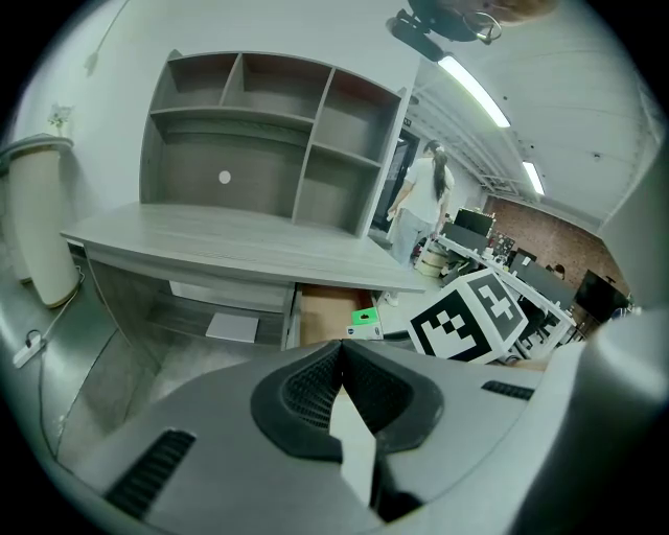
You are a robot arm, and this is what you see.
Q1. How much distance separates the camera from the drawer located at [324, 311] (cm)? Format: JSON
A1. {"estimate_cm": 38.2}

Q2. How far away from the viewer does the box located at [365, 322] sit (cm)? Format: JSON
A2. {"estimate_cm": 27.1}

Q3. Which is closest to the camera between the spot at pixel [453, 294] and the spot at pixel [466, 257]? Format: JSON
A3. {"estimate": "spot at pixel [453, 294]"}

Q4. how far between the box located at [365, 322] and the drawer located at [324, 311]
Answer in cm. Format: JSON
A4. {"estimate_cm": 13.9}

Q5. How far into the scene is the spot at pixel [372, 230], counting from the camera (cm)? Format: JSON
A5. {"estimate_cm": 381.1}

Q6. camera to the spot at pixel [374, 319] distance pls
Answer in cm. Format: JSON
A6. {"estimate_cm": 25.7}

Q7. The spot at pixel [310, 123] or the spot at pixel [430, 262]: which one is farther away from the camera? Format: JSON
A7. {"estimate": "spot at pixel [430, 262]"}

